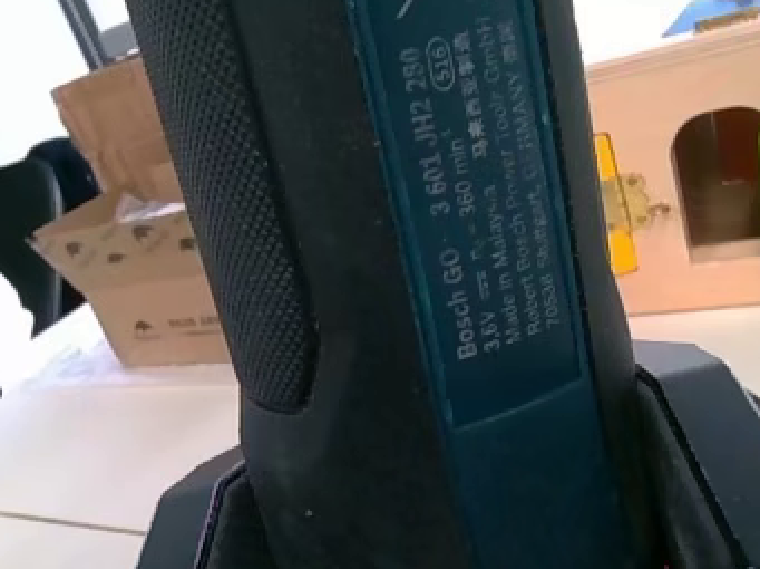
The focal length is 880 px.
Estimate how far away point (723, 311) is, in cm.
43.4
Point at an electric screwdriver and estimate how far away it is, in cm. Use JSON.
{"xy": [357, 36], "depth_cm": 6.1}
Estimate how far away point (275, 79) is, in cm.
6.3
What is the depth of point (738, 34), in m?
0.361
